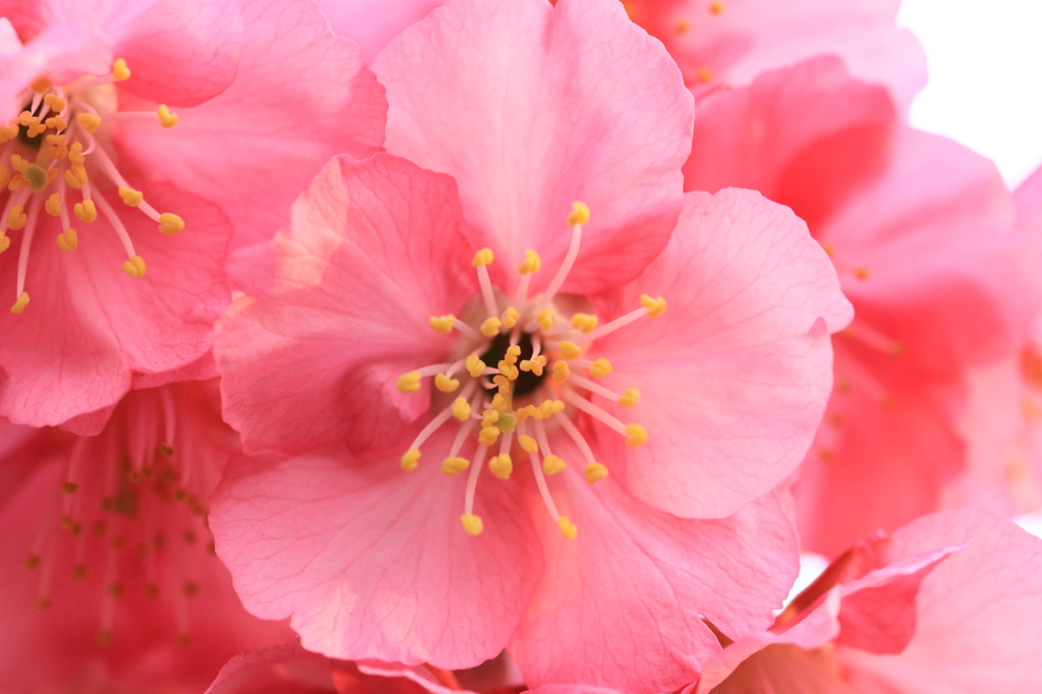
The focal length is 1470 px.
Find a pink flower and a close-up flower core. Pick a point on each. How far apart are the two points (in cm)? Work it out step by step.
Pink flower: pixel (888, 274), depth ≈ 7.6 cm
Close-up flower core: pixel (522, 381), depth ≈ 6.3 cm
Gap across the image ≈ 2.0 cm
Depth gap = 7.6 − 6.3 = 1.3 cm
Straight-line distance = √(gap across the image² + depth gap²) = √(2.0² + 1.3²) = 2.4 cm
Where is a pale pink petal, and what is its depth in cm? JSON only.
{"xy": [377, 558], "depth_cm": 5.9}
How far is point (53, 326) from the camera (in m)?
0.059
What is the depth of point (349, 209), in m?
0.056
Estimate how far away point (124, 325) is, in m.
0.058
